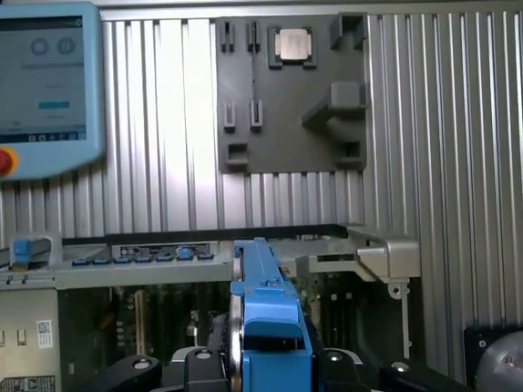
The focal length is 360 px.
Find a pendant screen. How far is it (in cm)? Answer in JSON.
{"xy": [13, 77], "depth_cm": 45.9}
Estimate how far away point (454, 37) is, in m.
0.512
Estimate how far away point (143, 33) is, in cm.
50.0
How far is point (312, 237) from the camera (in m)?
0.470
